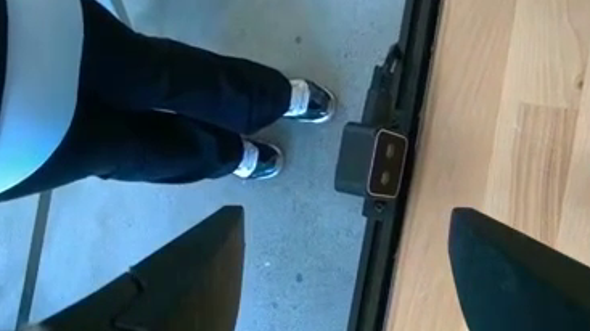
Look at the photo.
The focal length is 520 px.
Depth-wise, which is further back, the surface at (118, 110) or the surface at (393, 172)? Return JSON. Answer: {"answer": "surface at (118, 110)"}
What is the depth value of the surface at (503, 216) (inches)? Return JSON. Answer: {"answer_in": 13.1}
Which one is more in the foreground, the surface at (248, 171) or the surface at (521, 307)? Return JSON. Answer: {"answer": "surface at (521, 307)"}
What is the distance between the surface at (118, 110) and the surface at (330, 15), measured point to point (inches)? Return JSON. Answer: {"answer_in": 27.4}
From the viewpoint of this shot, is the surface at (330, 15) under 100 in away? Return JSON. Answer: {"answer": true}
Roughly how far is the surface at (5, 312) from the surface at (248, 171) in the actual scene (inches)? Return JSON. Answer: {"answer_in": 52.5}
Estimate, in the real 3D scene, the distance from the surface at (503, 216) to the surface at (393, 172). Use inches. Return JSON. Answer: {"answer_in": 3.0}
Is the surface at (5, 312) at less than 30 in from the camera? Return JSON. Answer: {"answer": false}
